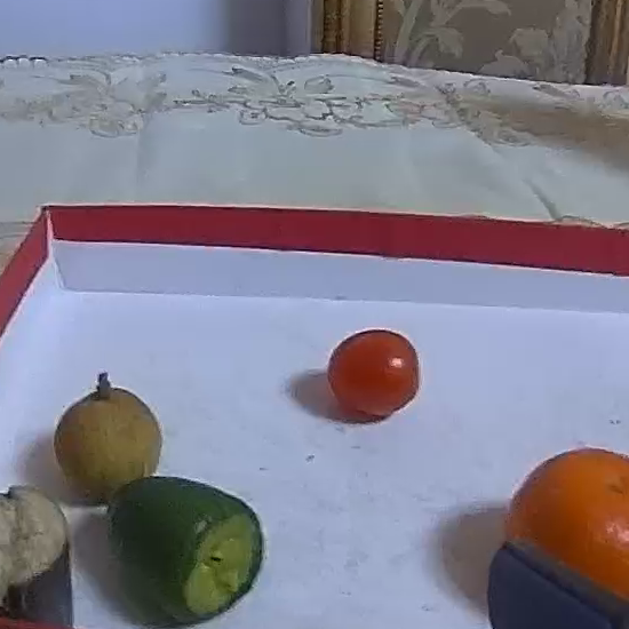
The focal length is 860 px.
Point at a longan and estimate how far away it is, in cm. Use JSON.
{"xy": [105, 442], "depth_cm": 21.1}
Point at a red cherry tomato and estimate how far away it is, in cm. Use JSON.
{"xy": [372, 372], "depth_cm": 24.4}
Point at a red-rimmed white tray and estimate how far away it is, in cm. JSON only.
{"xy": [347, 230], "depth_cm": 30.0}
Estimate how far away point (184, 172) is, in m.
0.42
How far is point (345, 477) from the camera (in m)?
0.23
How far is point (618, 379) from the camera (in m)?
0.27
